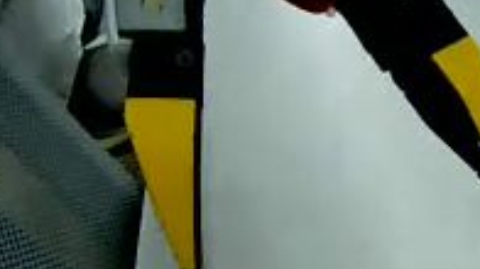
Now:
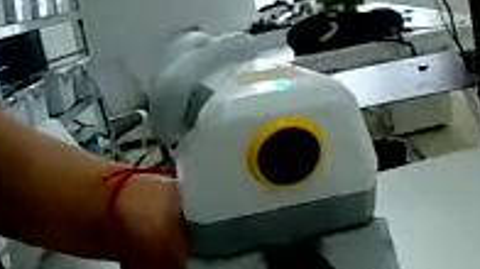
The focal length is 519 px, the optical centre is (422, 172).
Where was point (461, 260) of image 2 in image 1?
hidden
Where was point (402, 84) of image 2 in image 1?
out of view
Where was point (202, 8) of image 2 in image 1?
out of view
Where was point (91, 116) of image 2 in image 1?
out of view
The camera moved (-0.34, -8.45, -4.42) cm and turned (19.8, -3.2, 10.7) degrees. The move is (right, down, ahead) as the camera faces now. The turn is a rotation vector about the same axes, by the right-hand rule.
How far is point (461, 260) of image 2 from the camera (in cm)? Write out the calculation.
Same point in image 1: hidden, so can't triangulate
Depth by eye ≈ 57.7 cm
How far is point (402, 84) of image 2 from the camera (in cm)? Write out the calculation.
Same point in image 1: out of view, so can't triangulate
Depth by eye ≈ 101.1 cm
